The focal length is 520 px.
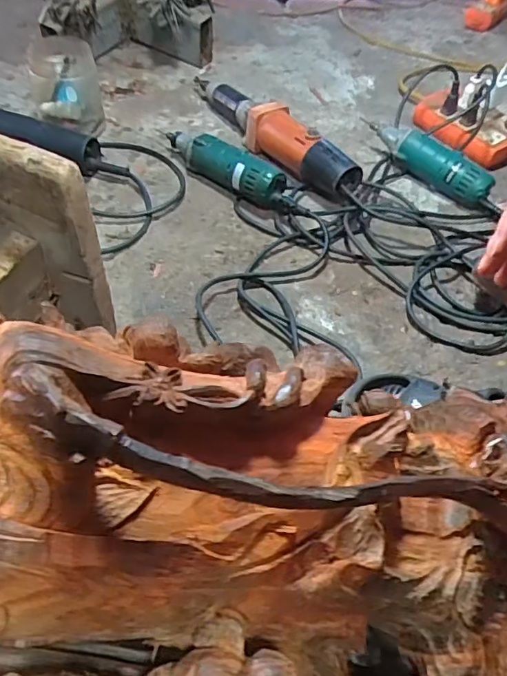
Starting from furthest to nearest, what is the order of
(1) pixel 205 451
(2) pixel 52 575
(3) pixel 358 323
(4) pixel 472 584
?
(3) pixel 358 323 > (4) pixel 472 584 > (1) pixel 205 451 > (2) pixel 52 575

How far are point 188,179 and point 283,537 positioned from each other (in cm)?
63.5

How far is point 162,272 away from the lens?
639 mm

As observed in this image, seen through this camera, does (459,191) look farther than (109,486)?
Yes

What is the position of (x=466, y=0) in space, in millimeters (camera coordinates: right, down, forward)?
(488, -775, 1197)

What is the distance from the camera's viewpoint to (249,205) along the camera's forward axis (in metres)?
0.733

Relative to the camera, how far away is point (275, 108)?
0.795 meters

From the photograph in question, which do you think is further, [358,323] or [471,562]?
[358,323]

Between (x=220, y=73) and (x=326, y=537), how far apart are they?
980 mm

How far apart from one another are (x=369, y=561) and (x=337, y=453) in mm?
50

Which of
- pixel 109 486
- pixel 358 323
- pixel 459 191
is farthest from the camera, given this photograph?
pixel 459 191

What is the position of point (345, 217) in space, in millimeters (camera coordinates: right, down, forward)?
(122, -159, 691)

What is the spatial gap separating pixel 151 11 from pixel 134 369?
906 millimetres

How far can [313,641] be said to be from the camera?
238 millimetres

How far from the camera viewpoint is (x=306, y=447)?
25.6cm

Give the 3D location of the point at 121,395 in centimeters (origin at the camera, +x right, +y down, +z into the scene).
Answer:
(-5.5, 2.4, 21.7)

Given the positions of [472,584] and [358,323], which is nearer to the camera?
[472,584]

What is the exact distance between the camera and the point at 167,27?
0.942m

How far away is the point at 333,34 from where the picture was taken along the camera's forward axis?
1130mm

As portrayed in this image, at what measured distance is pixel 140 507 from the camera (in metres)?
0.214

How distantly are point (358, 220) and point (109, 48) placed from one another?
0.652 meters

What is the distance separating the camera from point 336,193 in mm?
740

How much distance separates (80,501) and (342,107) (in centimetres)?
92.2
